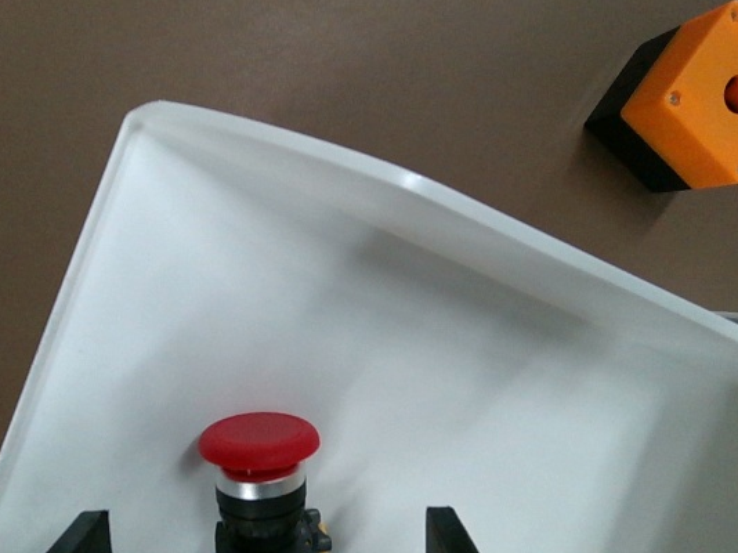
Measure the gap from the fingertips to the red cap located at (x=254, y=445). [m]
roughly 0.022 metres

